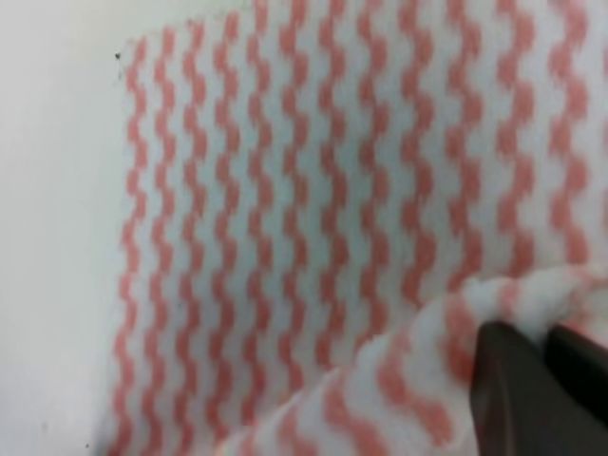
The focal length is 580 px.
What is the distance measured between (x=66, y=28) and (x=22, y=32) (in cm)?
2.7

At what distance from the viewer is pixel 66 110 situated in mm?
248

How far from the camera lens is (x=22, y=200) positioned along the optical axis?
253 millimetres

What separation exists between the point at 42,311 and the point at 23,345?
0.057ft

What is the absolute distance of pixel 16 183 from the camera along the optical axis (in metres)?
0.26

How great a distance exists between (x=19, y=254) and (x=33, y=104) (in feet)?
0.22

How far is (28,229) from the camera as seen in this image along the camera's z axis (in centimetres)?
24.9

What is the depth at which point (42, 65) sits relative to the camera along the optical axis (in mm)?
257

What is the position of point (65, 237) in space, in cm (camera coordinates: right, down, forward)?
(-9.4, -0.3, 24.0)

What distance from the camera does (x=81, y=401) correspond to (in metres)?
0.23

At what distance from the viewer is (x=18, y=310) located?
0.25 meters

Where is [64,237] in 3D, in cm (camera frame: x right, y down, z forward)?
(-9.5, -0.3, 24.0)

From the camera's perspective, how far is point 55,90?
0.25 meters

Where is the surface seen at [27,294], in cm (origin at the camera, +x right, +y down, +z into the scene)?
(-11.2, 2.1, 24.6)

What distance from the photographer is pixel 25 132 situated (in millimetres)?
256
